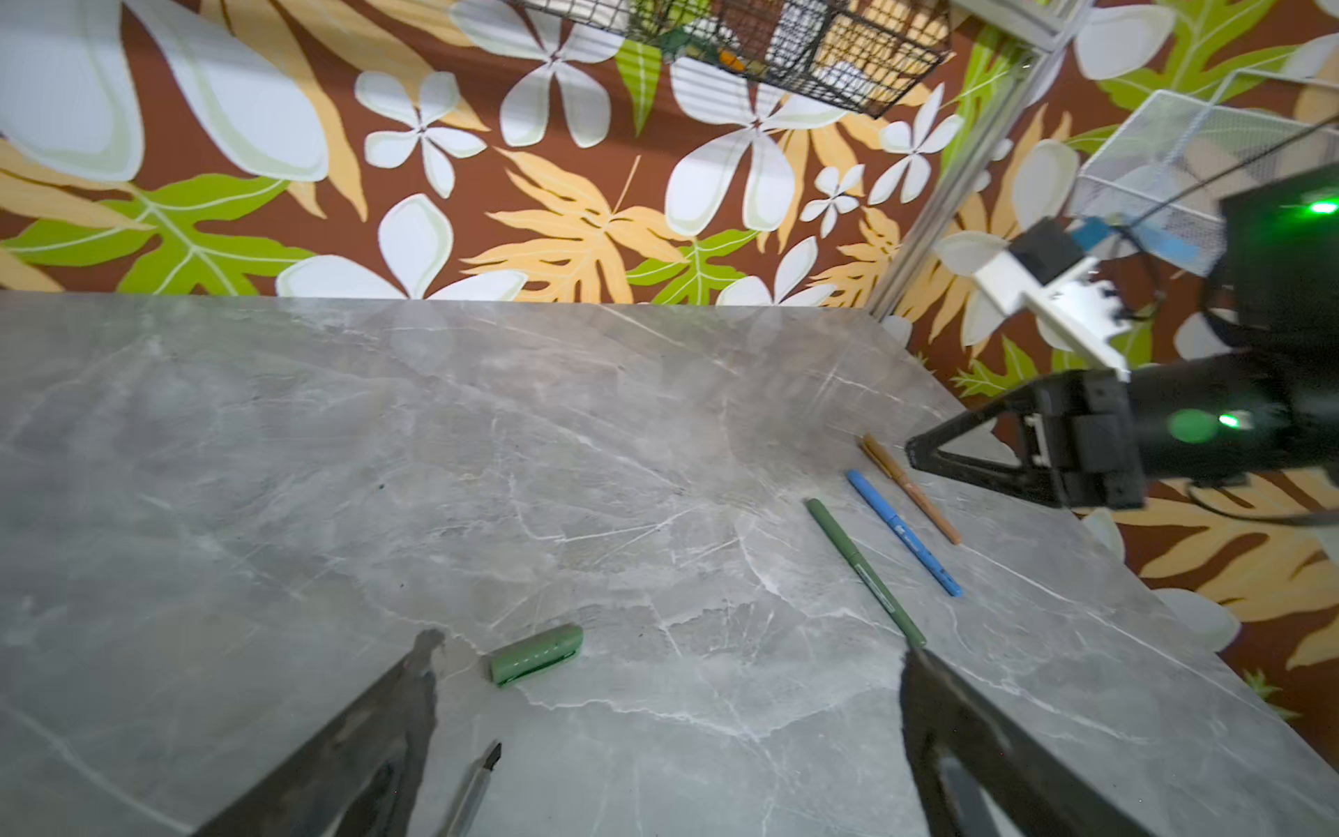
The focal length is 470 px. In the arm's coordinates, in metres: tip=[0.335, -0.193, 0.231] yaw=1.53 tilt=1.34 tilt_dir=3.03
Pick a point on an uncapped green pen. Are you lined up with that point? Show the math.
Uncapped green pen: pixel (475, 785)
Where the gripper would land, going straight down: below the image
Gap right in the image: about -0.038 m
Gap up in the image: about 0.030 m
Image right, in the arm's axes = (cos(yaw), sin(yaw)) = (cos(1.53), sin(1.53)) = (0.041, 0.999)
Image up, in the arm's axes = (-sin(yaw), cos(yaw)) = (-0.999, 0.041)
Move = gap right * image right + gap up * image up = -0.038 * (0.041, 0.999) + 0.030 * (-0.999, 0.041) = (-0.032, -0.037) m
New position = tip + move = (0.335, -0.193) + (-0.032, -0.037) = (0.303, -0.230) m
Length of the move = sqrt((-0.032)^2 + (-0.037)^2) = 0.049 m
Lined up (within 0.02 m)? 0.049 >= 0.02, so no
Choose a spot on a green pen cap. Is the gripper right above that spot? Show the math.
Green pen cap: pixel (537, 653)
Where the gripper would land, going straight down: below the image
Gap right in the image: about -0.019 m
Gap up in the image: about 0.092 m
Image right, in the arm's axes = (cos(yaw), sin(yaw)) = (cos(1.53), sin(1.53)) = (0.041, 0.999)
Image up, in the arm's axes = (-sin(yaw), cos(yaw)) = (-0.999, 0.041)
Move = gap right * image right + gap up * image up = -0.019 * (0.041, 0.999) + 0.092 * (-0.999, 0.041) = (-0.093, -0.015) m
New position = tip + move = (0.335, -0.193) + (-0.093, -0.015) = (0.242, -0.208) m
Length of the move = sqrt((-0.093)^2 + (-0.015)^2) = 0.094 m
Lined up (within 0.02 m)? 0.094 >= 0.02, so no
